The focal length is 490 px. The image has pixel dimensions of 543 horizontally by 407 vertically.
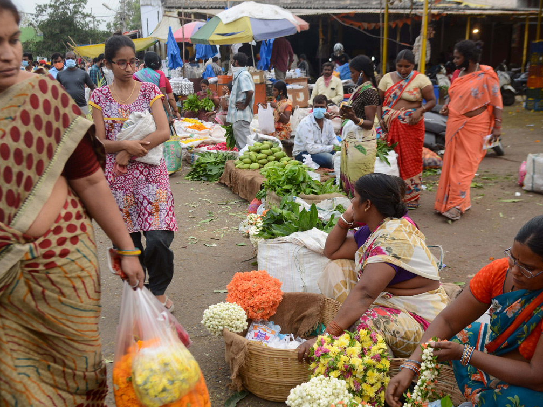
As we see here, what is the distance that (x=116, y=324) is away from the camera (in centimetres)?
379

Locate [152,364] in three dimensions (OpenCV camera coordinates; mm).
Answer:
(-454, 615, 1846)

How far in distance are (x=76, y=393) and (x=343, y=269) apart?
6.21 ft

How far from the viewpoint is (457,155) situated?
233 inches

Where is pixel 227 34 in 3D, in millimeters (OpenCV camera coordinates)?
(-1058, -4069, 11908)

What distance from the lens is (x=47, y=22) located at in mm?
35202

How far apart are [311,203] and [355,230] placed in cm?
136

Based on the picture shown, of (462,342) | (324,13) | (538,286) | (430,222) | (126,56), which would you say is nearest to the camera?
(538,286)

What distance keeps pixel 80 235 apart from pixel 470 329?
189 cm

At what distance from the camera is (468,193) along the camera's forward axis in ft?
19.9

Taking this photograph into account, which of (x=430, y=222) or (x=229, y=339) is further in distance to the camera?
(x=430, y=222)

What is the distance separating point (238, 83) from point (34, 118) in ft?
23.5

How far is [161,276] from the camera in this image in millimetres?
3558

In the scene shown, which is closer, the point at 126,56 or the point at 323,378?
the point at 323,378

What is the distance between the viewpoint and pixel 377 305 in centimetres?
281

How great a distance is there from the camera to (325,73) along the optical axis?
1152 centimetres

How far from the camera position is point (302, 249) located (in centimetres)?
371

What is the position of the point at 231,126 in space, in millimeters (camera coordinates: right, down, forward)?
(-778, -1478, 9423)

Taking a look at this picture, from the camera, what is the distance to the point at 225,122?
11622mm

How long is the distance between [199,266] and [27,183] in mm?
3353

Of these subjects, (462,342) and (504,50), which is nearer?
(462,342)

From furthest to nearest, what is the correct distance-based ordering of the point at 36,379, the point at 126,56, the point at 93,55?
the point at 93,55, the point at 126,56, the point at 36,379

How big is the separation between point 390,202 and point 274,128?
5.56 meters
